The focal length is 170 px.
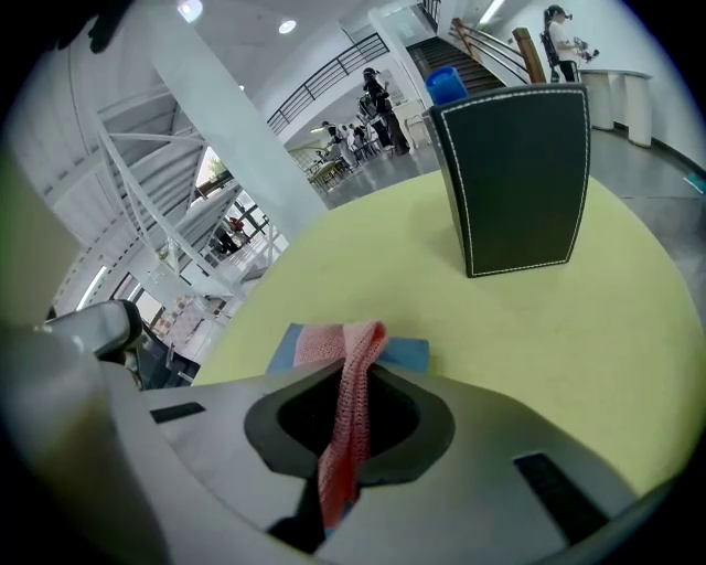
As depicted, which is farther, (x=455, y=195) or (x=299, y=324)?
(x=299, y=324)

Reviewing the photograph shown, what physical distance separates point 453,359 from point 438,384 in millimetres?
33

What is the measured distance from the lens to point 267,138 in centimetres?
69.2

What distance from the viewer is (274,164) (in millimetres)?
748

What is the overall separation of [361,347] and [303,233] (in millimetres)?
427

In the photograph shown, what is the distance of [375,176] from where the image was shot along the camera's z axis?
93.33 inches

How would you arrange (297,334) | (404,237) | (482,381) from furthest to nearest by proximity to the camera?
1. (404,237)
2. (297,334)
3. (482,381)

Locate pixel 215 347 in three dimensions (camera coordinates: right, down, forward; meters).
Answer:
(-0.305, 0.155, 0.283)

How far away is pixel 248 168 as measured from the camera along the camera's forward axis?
0.693 m

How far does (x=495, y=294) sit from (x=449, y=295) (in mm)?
35

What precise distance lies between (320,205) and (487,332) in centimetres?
107.7

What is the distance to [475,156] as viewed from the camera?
0.060m

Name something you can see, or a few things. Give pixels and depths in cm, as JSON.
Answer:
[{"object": "notebook", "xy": [406, 354], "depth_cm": 9.6}, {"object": "cloth", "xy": [351, 414], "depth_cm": 7.6}]

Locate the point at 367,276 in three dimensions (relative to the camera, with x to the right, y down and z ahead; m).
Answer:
(0.013, 0.001, 0.190)

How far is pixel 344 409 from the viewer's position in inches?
3.05

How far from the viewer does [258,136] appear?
65.5 cm

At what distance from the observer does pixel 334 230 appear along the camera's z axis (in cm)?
34.2

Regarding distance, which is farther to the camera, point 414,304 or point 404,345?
point 414,304
